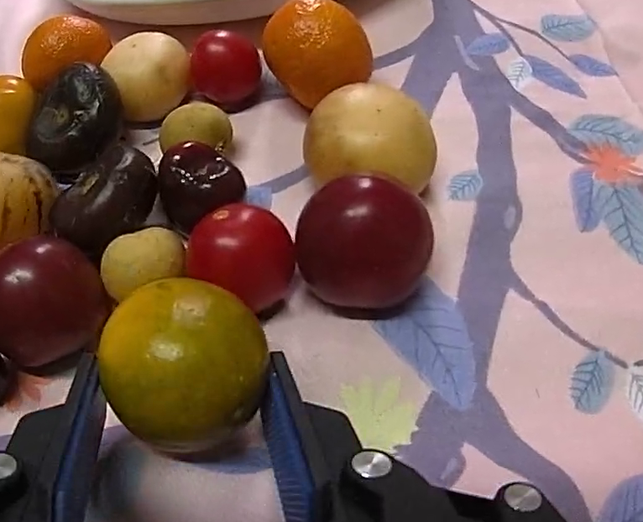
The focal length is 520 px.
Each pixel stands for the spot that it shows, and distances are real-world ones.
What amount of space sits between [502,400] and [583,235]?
6.9cm

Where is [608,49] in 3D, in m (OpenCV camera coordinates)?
(0.162, -0.106, 0.232)

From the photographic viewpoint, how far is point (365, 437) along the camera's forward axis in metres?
0.13

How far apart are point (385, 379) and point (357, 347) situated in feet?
0.04

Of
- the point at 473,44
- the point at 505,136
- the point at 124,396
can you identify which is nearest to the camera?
the point at 124,396

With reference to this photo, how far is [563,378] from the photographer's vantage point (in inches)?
5.43

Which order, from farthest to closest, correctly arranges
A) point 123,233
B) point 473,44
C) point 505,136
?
1. point 473,44
2. point 505,136
3. point 123,233

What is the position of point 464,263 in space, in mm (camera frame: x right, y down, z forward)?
(47, 1, 165)

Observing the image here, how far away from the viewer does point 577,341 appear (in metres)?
0.14

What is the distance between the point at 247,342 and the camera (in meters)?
0.10

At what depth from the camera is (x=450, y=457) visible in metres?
0.12

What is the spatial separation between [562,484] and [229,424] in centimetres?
8.7

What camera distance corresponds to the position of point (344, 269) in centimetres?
13.9

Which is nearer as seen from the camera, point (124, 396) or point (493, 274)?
point (124, 396)

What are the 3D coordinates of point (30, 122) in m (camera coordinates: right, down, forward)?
(-0.118, -0.058, 0.183)

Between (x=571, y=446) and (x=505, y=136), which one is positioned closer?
(x=571, y=446)

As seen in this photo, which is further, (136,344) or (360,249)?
(360,249)

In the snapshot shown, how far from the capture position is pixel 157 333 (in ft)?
0.31

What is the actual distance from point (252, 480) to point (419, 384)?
5.3 cm

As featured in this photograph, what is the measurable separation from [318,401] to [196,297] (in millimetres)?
52

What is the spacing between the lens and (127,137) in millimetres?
204

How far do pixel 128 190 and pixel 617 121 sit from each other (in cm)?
20.6

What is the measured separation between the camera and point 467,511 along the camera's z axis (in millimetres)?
75
